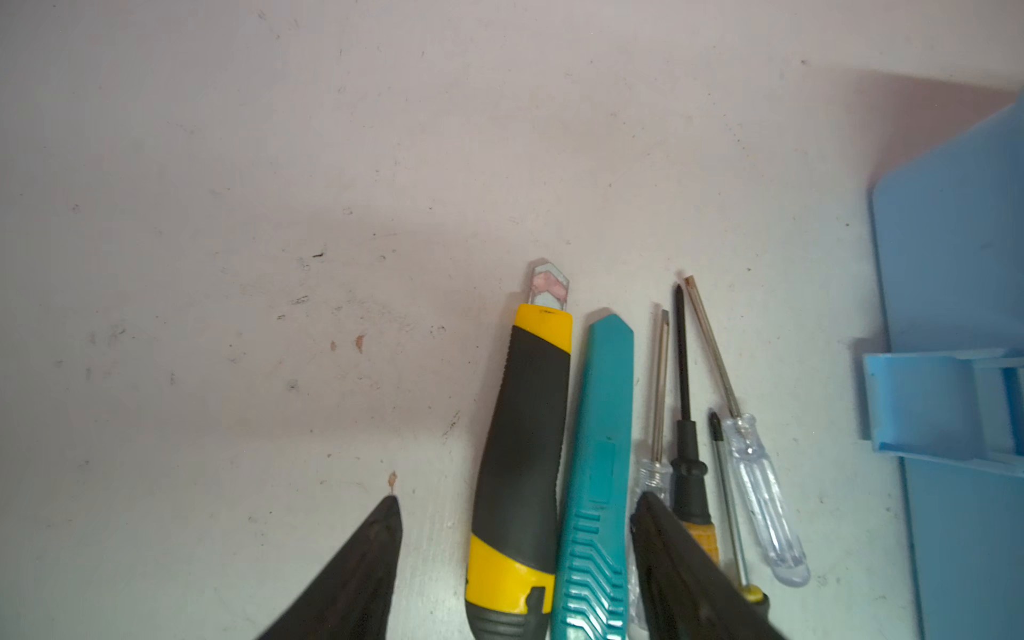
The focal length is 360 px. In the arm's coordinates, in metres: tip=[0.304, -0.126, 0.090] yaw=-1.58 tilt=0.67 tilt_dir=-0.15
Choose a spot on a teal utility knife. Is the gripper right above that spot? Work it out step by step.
Teal utility knife: pixel (592, 594)
Where the gripper would land: (495, 470)
Offset right in the picture: about 0.042 m
Offset up in the picture: about -0.049 m
Picture right, in the arm's axes = (cos(yaw), sin(yaw)) = (cos(-1.58), sin(-1.58)) = (-0.009, -1.000)
Picture up, in the arm's axes = (-sin(yaw), cos(yaw)) = (1.000, -0.009)
Move = offset right * picture right + offset up * picture up = 0.042 * (-0.009, -1.000) + (-0.049) * (1.000, -0.009) = (-0.049, -0.042) m
New position = tip + move = (0.304, -0.126) + (-0.049, -0.042) = (0.255, -0.168) m
Distance to move = sqrt((-0.049)^2 + (-0.042)^2) = 0.065 m
Lined up (within 0.02 m)? 0.065 >= 0.02, so no
